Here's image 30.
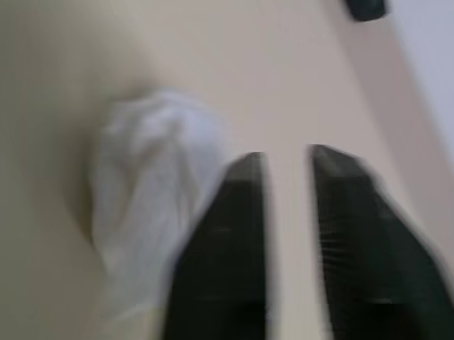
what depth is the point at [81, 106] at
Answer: It's roughly 13.3 centimetres from the lens.
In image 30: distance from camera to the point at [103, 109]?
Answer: Roughly 13.9 centimetres from the viewpoint.
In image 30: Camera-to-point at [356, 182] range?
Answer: It's about 7.6 centimetres away.
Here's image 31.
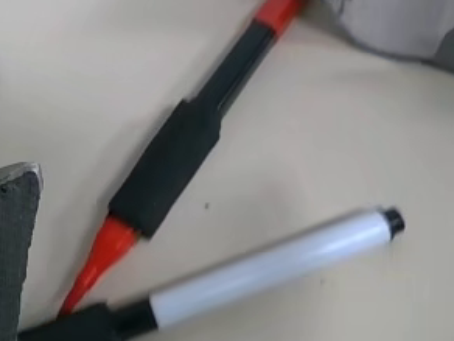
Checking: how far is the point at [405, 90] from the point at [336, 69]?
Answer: That's roughly 2.1 centimetres.
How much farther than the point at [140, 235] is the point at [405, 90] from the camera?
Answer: About 2.4 centimetres further away.
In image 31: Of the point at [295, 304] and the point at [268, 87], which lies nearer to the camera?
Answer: the point at [295, 304]
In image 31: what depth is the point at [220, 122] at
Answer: I'd say 17.4 centimetres.
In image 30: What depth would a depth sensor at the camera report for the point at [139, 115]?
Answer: It's roughly 13.6 centimetres from the lens.
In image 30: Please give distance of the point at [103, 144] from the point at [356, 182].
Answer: Close to 8.2 centimetres.
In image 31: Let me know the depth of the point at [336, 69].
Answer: I'd say 18.9 centimetres.
